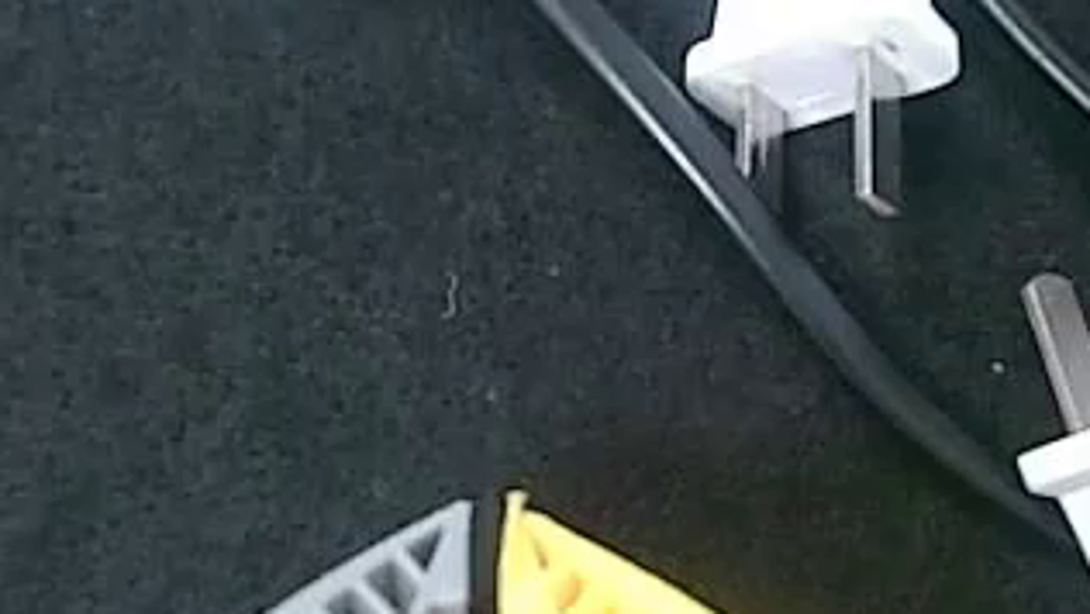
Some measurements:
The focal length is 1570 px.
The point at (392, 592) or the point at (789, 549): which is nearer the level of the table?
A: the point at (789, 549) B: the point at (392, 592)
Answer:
A
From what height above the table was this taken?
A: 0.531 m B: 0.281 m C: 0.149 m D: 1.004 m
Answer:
C
